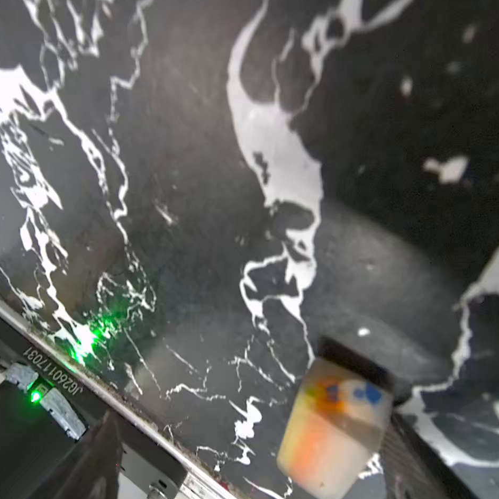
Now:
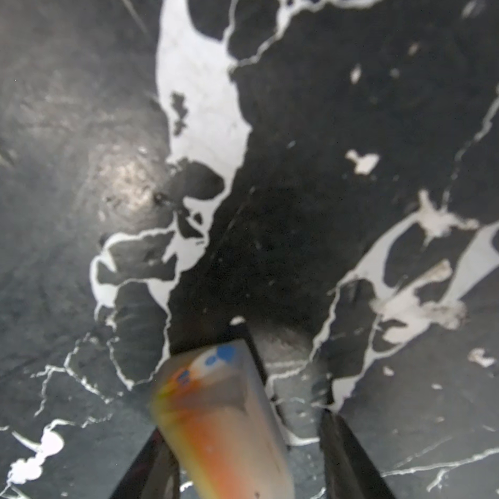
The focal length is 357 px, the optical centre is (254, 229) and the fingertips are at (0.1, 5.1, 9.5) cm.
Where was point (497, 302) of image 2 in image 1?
out of view
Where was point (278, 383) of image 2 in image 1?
[425, 396]
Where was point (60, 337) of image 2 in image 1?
[237, 337]
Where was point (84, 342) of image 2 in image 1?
[252, 342]
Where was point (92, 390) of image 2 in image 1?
[268, 379]
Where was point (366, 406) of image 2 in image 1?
out of view
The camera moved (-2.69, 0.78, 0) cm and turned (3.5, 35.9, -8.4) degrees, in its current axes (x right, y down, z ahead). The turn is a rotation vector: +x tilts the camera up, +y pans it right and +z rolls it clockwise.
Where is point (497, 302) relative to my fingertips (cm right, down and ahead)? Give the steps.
In image 1: out of view, so can't triangulate
Depth ≈ 7.5 cm
Right of the camera ≈ 5.2 cm
Down from the camera ≈ 1.4 cm
From the fingertips = (right, down, depth) - fingertips = (5.2, 1.4, 7.5) - (0.1, 5.1, 9.5) = (5.1, -3.7, -2.0) cm
Is that point where the fingertips would close? no
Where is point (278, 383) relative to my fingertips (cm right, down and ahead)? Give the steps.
In image 1: (425, 396)
Lens distortion: small
Corrected for the turn = (425, 396) rotated by (-3.5, -35.9, 8.4) degrees = (165, 418)
Disparity in x = 165 - 278 = -113 px
Pixels from centre = 165 - 254 = -89 px
Depth = (focal length × move right - pixels from centre × move ahead) / disparity = (357 × (-2.69) - (-89) × 0) / (-113) = (-960.33 - 0) / (-113) = -960.33 / (-113) = 8.5 cm
Right of the camera ≈ 0.6 cm
Down from the camera ≈ 3.4 cm
From the fingertips = (right, down, depth) - fingertips = (0.6, 3.4, 8.5) - (0.1, 5.1, 9.5) = (0.5, -1.7, -1.0) cm
Is that point where the fingertips would close? no
